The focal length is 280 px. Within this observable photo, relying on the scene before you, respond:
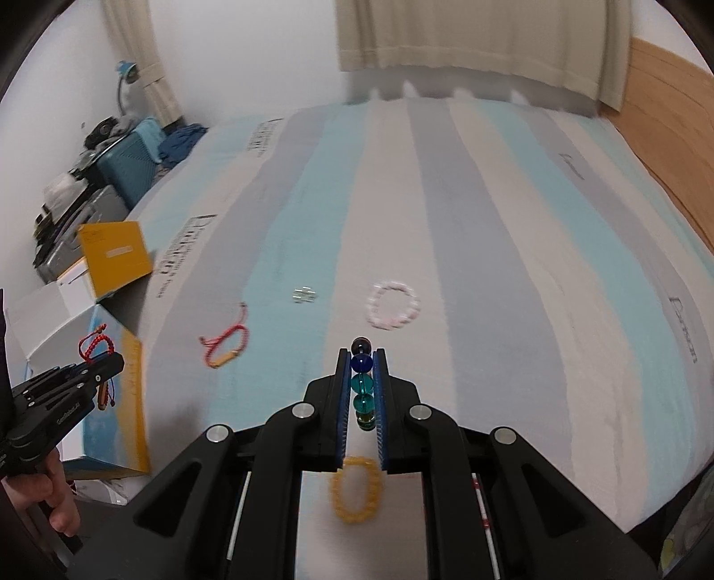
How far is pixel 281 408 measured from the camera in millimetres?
287

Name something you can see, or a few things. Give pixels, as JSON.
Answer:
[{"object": "teal suitcase", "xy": [128, 165]}, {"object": "yellow bead bracelet", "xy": [357, 488]}, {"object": "pink bead bracelet", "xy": [392, 306]}, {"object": "multicoloured bead bracelet", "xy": [362, 384]}]

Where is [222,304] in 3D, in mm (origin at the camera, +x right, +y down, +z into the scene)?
(-224, 21, 391)

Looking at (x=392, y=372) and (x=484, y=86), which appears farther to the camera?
(x=484, y=86)

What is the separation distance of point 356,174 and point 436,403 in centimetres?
51.9

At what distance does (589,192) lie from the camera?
19.82 inches

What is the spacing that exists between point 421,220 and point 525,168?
383 mm

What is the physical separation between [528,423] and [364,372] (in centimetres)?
25.1

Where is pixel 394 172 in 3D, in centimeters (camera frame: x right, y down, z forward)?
(7.0, -27.1, 58.9)

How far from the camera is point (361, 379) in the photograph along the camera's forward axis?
0.11m

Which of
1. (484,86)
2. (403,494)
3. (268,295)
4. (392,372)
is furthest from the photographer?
(484,86)

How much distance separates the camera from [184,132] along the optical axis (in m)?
0.89

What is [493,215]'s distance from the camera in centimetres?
46.3

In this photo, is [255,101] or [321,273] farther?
[255,101]

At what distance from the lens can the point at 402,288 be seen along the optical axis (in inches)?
14.52

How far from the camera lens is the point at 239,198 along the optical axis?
1.983ft

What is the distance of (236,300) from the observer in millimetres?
393

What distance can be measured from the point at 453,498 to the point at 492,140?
0.88 m
